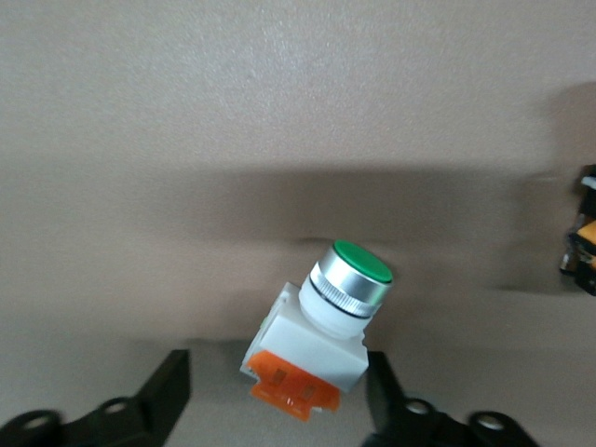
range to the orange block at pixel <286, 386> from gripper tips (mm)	36
